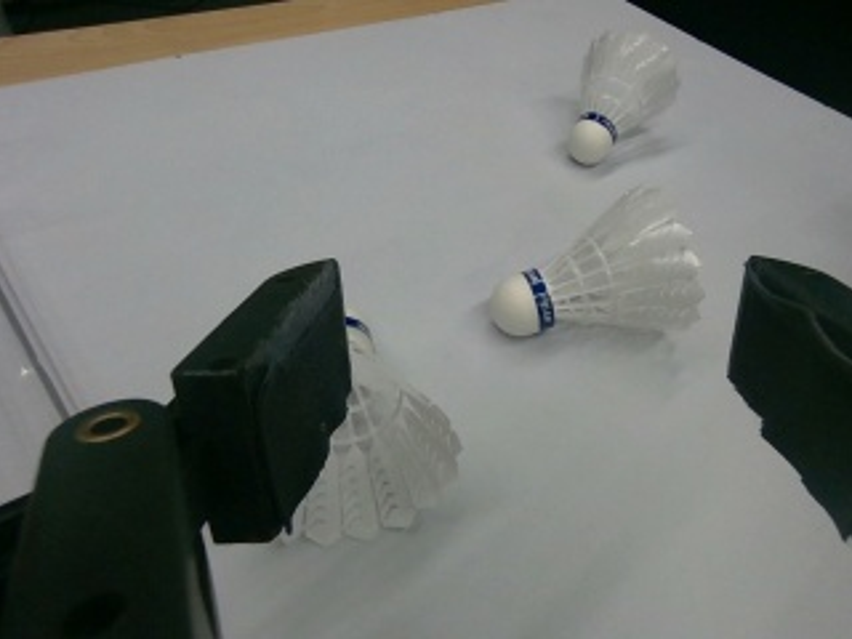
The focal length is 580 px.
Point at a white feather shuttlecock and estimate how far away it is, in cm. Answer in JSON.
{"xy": [390, 472], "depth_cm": 19.3}
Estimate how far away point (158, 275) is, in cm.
23.6
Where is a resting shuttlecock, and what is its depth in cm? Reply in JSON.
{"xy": [632, 83], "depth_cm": 34.3}
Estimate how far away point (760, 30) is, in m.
0.56
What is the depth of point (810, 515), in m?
0.21
